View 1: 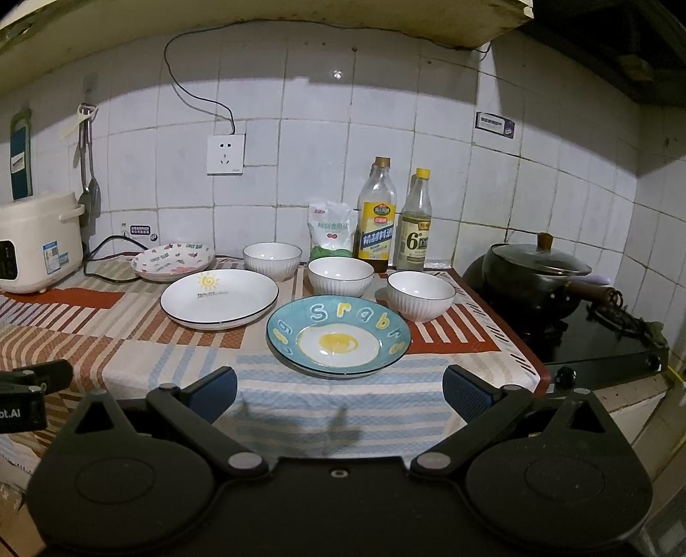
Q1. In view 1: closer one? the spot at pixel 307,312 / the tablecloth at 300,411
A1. the tablecloth at 300,411

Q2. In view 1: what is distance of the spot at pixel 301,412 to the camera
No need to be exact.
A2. ~0.38 m

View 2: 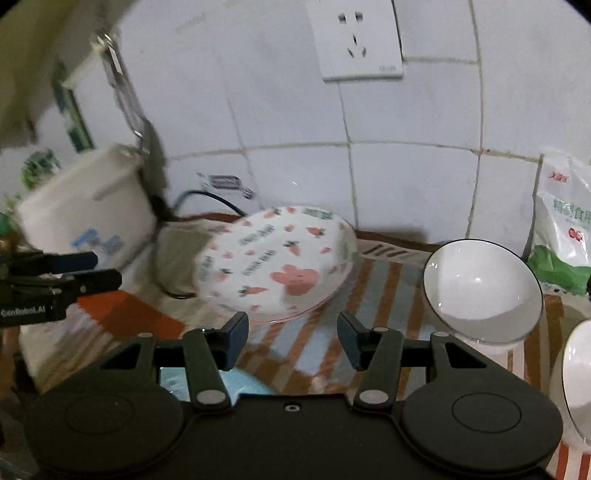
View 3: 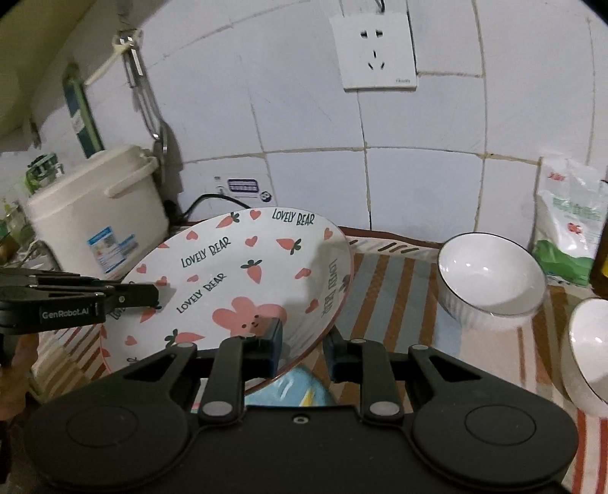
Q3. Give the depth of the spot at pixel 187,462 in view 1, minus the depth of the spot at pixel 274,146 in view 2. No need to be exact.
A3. -0.29 m

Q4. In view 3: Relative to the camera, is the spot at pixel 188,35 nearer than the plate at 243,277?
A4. no

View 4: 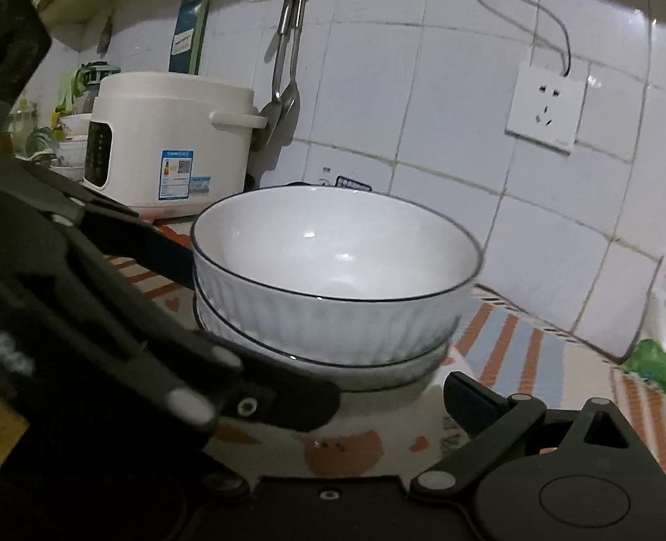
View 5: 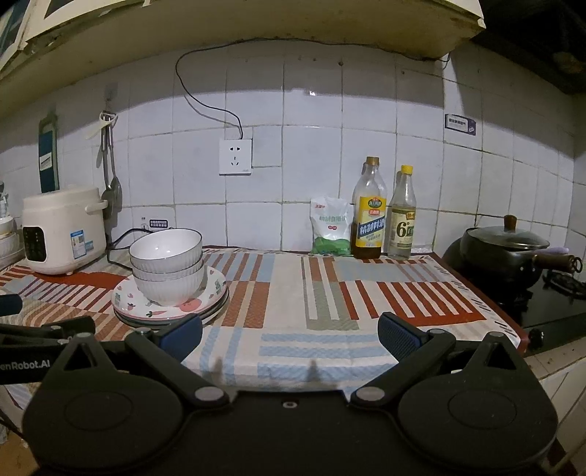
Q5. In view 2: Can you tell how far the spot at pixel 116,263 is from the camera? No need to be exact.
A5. ~0.41 m

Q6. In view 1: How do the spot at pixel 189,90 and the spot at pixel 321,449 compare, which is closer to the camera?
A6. the spot at pixel 321,449

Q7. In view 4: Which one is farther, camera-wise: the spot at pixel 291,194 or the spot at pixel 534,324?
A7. the spot at pixel 534,324

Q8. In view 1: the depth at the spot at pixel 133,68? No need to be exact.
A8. ~0.51 m

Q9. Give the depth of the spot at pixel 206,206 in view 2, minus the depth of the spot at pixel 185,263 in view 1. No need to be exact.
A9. -0.19 m

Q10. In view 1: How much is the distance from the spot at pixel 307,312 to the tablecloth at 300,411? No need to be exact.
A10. ~0.17 m

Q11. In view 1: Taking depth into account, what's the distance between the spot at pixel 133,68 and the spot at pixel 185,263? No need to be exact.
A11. ~0.53 m

